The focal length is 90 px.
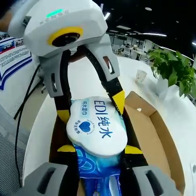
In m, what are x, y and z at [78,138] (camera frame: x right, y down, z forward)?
(-0.021, 0.043, 0.084)

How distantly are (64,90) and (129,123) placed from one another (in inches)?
5.45

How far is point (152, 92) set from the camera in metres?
0.464

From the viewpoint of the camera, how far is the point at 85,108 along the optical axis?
125 millimetres

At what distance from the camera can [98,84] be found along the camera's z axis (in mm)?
461

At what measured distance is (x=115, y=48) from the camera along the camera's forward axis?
193.99 inches

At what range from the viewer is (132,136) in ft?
0.475

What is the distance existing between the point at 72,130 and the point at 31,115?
1.561 meters

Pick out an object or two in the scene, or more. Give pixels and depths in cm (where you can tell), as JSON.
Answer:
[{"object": "leafy potted plant", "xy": [174, 70]}, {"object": "small white cup", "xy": [141, 76], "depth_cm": 50.9}]

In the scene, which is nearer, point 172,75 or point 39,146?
point 39,146

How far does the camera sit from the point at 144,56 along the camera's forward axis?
4.413 m

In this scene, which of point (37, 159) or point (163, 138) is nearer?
point (37, 159)

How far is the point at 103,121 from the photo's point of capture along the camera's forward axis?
0.348ft

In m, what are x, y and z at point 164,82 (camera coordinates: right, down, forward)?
(0.363, -0.095, 0.368)

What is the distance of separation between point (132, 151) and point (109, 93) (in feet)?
0.269

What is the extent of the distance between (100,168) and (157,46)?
6.790 meters

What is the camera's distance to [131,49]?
4.762 m

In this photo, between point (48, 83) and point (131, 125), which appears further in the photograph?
point (131, 125)
